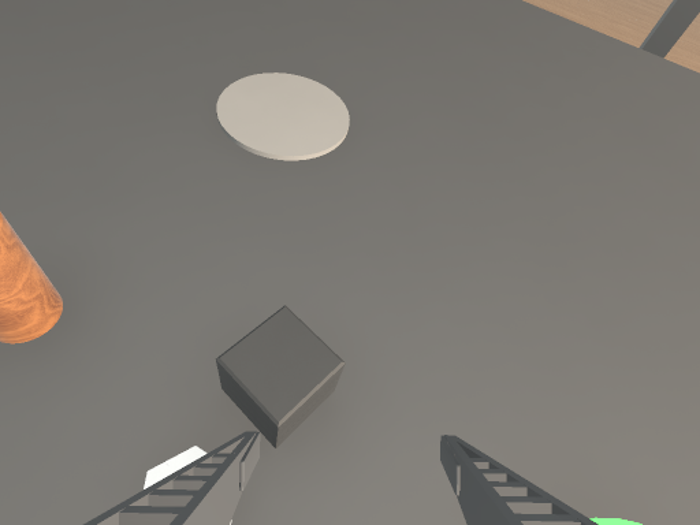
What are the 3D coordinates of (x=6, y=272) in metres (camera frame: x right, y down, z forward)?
(-0.133, 0.004, 0.170)

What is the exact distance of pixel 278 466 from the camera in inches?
7.49

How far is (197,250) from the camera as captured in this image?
9.71 inches

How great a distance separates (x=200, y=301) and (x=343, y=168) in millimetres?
136

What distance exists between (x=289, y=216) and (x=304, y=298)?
0.059 meters

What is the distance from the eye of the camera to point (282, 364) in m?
0.178

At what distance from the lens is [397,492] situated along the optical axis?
0.631ft

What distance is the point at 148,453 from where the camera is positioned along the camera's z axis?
0.185m

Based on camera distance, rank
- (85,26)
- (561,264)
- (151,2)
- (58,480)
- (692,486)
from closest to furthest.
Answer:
(58,480)
(692,486)
(561,264)
(85,26)
(151,2)

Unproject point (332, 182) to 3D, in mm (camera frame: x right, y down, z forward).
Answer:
(-11, -54, 296)

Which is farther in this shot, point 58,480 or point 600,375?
point 600,375

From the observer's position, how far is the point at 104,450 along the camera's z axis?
183 millimetres

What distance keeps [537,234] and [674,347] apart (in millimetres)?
103

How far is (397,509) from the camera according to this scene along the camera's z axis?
0.189 meters

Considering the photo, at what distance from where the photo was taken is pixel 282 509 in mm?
181

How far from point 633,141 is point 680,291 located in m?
0.161

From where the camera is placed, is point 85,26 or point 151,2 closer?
point 85,26
